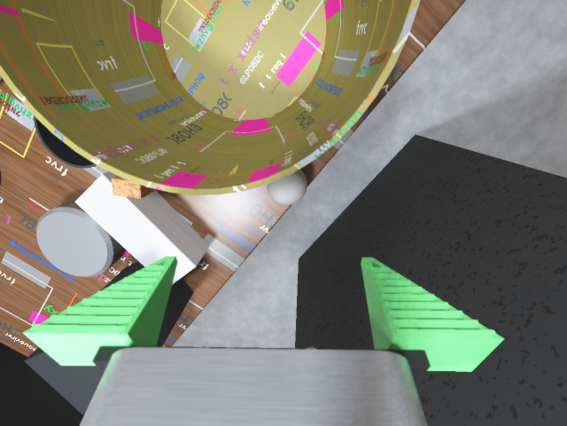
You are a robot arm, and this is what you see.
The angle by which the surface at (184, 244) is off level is 90°.
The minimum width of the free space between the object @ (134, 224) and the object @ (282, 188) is 10 centimetres.
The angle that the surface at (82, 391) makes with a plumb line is 90°.
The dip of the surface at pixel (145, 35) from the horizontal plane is 69°.
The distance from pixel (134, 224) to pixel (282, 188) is 15 centimetres.
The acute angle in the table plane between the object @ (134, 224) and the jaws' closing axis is 51°.
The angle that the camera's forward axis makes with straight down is 21°.
